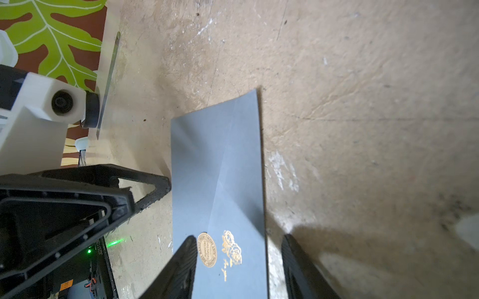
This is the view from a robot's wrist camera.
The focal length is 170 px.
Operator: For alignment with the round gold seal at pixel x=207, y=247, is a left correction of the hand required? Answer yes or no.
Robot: yes
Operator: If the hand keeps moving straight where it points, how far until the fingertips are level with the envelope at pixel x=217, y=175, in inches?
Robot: 1.9 in
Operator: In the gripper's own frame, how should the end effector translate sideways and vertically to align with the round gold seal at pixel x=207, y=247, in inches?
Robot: 1.1 in to the left, 1.7 in down
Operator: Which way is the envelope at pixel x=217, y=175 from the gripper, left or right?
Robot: left
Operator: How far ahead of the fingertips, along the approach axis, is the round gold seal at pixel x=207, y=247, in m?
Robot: 0.029 m
